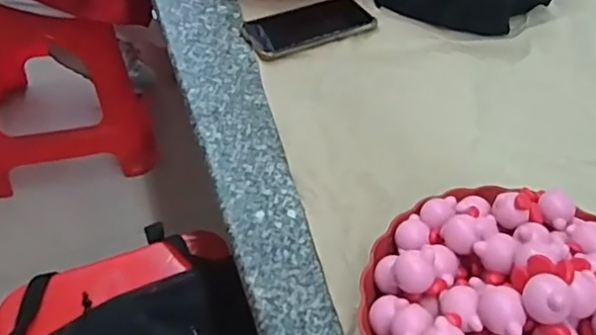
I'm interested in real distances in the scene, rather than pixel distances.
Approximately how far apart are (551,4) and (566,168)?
1.056 feet

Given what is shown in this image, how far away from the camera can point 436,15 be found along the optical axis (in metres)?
0.737

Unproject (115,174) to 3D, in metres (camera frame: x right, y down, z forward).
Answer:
(-0.461, 0.012, 1.523)

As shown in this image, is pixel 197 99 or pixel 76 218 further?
pixel 76 218

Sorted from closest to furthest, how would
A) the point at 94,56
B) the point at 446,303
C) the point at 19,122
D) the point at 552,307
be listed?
1. the point at 552,307
2. the point at 446,303
3. the point at 94,56
4. the point at 19,122

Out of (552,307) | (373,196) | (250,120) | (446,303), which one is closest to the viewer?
(552,307)

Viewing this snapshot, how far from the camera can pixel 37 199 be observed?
150.0 cm

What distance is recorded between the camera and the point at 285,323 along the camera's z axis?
0.457m

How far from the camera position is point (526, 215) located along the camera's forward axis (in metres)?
0.439

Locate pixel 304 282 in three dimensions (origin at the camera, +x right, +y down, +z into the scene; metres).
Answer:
(0.007, 0.092, 0.480)

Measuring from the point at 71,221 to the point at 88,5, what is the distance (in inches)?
22.23

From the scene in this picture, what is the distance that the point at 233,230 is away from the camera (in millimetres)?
514

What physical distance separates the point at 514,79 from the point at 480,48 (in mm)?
72

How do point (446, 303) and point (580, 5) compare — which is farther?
point (580, 5)

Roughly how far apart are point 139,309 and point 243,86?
0.272 metres

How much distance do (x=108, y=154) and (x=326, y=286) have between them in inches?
46.34

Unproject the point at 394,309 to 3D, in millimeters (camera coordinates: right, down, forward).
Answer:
(68, 97, 399)

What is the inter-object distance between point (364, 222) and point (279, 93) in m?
0.195

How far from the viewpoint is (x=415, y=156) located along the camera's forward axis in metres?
0.580

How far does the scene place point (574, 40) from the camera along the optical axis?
0.708 metres

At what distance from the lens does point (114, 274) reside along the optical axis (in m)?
0.786

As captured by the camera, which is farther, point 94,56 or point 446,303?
point 94,56

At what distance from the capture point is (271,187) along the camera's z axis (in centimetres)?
54.7
